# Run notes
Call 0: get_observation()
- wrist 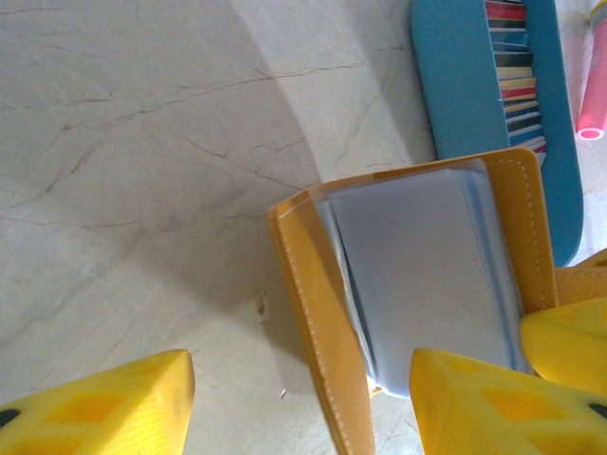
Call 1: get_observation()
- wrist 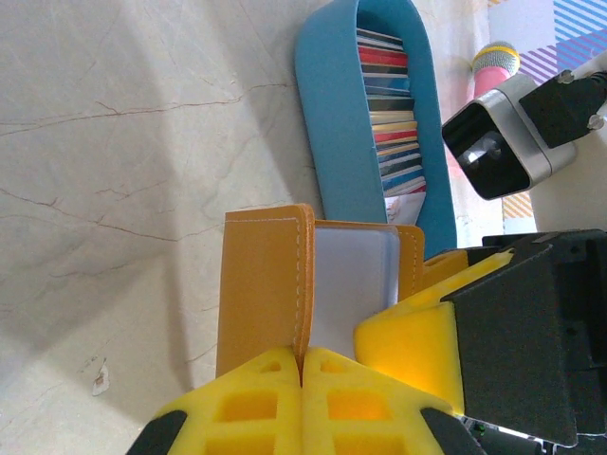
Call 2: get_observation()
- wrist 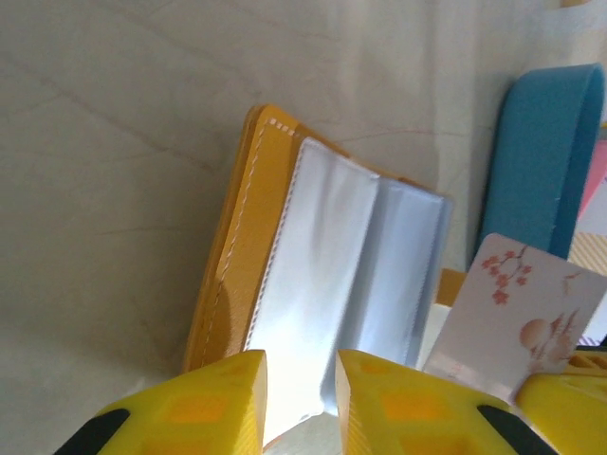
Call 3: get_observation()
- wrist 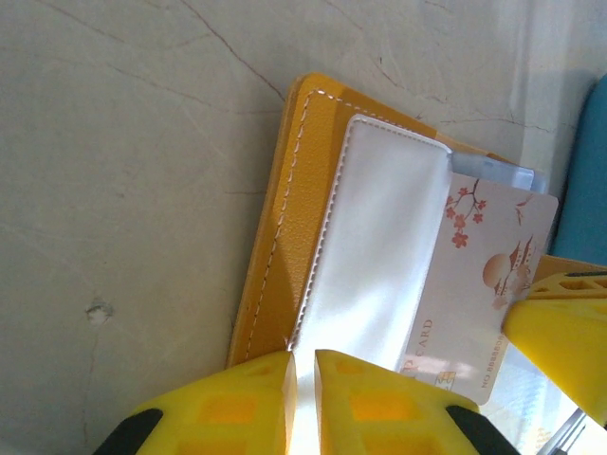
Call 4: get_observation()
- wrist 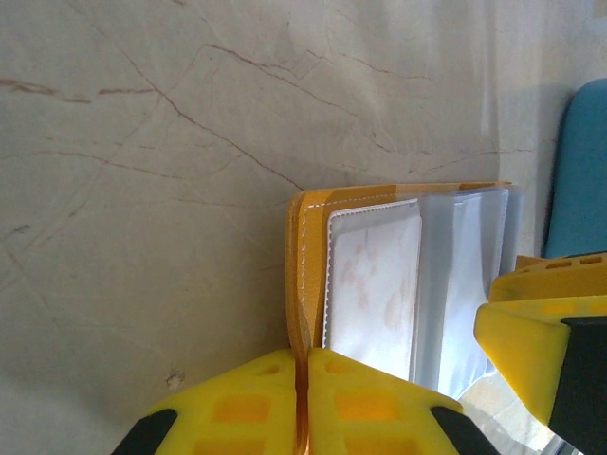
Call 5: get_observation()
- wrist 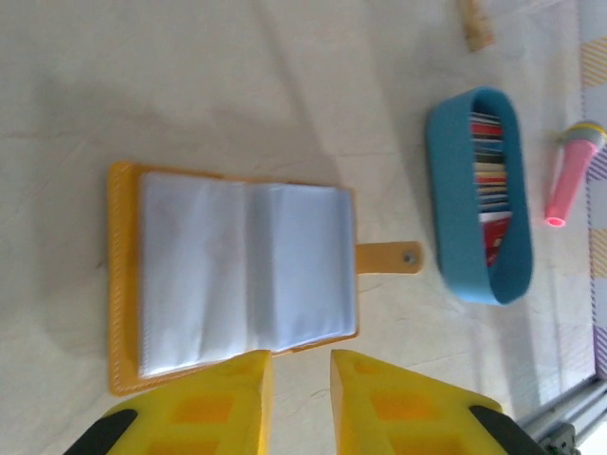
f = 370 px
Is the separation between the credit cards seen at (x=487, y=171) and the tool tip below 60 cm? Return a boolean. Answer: True
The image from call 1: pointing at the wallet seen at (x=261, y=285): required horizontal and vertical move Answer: Left 1.1 cm, then up 1.2 cm
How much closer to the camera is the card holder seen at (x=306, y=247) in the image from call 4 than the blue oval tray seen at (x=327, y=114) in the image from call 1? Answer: 9.7 cm
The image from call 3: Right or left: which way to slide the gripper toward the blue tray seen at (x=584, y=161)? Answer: Right
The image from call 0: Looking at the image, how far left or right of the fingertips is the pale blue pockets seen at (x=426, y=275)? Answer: Right 4.2 cm
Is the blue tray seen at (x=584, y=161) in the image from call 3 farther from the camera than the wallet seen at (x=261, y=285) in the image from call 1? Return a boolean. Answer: True
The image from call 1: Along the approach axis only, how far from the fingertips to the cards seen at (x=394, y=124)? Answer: 17.0 cm
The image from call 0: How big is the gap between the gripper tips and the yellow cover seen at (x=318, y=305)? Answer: 2.1 cm
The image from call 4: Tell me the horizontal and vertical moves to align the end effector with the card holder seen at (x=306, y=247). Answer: Right 0.1 cm, then up 2.7 cm
